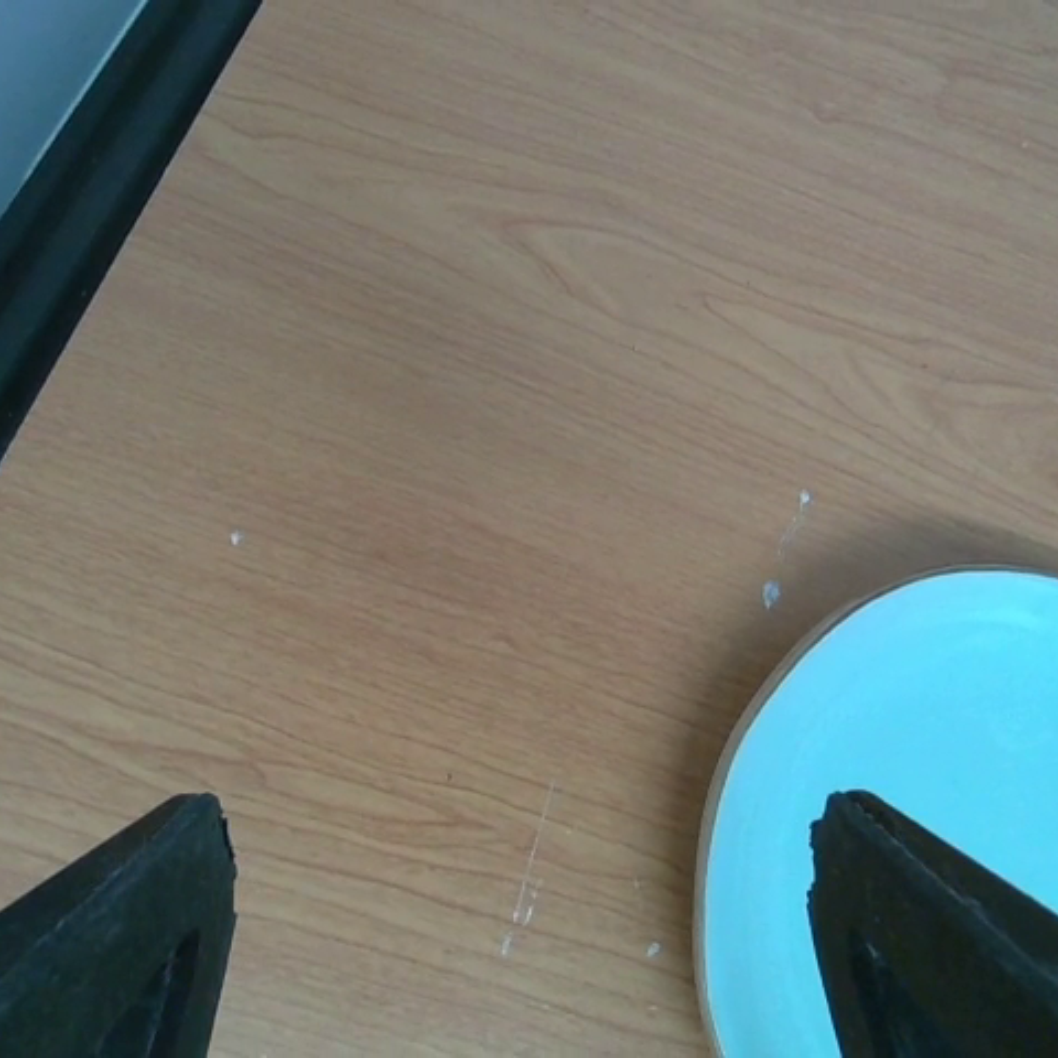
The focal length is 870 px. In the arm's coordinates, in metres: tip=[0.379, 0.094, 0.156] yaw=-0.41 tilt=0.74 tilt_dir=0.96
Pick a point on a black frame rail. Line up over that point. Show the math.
Black frame rail: pixel (9, 397)
Where the gripper would land: (421, 815)
Gap right in the picture ≈ -0.127 m
Gap up in the picture ≈ 0.118 m
Picture right, in the arm's axes = (cos(yaw), sin(yaw)) = (cos(-0.41), sin(-0.41)) = (0.917, -0.399)
Picture up, in the arm's axes = (-sin(yaw), cos(yaw)) = (0.399, 0.917)
Move = gap right × picture right + gap up × picture up = -0.127 × (0.917, -0.399) + 0.118 × (0.399, 0.917) = (-0.069, 0.159) m
Goal = tip + move = (0.379, 0.094) + (-0.069, 0.159) = (0.310, 0.253) m
Length of the move = √((-0.069)² + 0.159²) = 0.173 m
Lined up to begin with (within 0.02 m)? 0.173 ≥ 0.02, so no
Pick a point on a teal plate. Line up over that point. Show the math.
Teal plate: pixel (975, 770)
Where the gripper would land: (421, 815)
Gap right in the picture ≈ 0.163 m
Gap up in the picture ≈ 0.012 m
Picture right, in the arm's axes = (cos(yaw), sin(yaw)) = (cos(-0.41), sin(-0.41)) = (0.917, -0.399)
Picture up, in the arm's axes = (-sin(yaw), cos(yaw)) = (0.399, 0.917)
Move = gap right × picture right + gap up × picture up = 0.163 × (0.917, -0.399) + 0.012 × (0.399, 0.917) = (0.154, -0.054) m
Goal = tip + move = (0.379, 0.094) + (0.154, -0.054) = (0.533, 0.040) m
Length of the move = √(0.154² + (-0.054)²) = 0.163 m
Lined up to begin with (within 0.02 m)? 0.163 ≥ 0.02, so no
